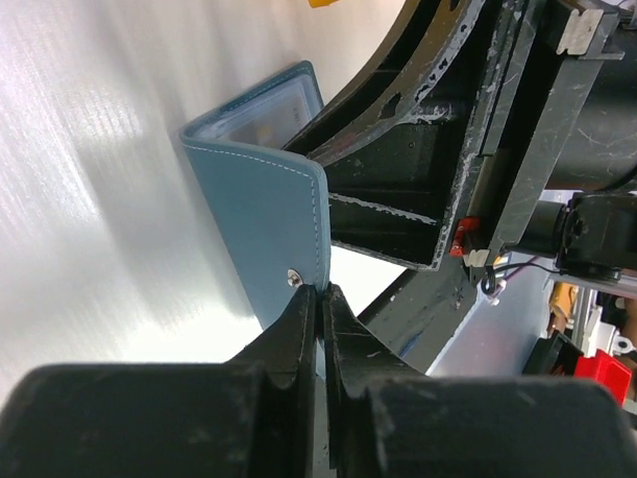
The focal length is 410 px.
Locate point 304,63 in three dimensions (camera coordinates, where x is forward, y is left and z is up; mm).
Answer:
(204, 7, 88)

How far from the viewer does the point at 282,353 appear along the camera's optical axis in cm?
8.5

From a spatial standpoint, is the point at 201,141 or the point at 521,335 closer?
the point at 201,141

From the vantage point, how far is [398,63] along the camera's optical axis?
146 millimetres

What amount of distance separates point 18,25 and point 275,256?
104mm

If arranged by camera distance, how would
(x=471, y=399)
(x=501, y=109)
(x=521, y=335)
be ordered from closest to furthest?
(x=471, y=399) → (x=501, y=109) → (x=521, y=335)

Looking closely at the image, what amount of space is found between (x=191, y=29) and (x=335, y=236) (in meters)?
0.097

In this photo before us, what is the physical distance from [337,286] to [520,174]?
0.068 metres

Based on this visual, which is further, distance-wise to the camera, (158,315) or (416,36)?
(158,315)

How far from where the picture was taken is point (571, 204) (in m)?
0.418

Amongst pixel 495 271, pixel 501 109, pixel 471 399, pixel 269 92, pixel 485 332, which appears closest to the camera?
pixel 471 399

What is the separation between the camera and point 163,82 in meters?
0.153

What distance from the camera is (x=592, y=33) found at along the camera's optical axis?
3.54 inches

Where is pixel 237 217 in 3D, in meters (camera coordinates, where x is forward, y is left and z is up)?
(0.158, 0.032, 0.008)

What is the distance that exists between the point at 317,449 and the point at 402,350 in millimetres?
117

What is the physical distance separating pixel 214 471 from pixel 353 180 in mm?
124

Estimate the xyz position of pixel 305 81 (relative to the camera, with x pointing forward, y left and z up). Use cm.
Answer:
(20.8, 0.6, 8.0)

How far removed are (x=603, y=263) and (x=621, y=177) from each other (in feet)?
0.988

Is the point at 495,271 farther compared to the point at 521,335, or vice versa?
the point at 521,335

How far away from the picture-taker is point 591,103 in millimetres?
117

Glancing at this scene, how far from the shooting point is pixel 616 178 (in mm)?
133

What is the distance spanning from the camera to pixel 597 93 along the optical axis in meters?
0.117

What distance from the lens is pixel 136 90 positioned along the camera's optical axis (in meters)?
0.146
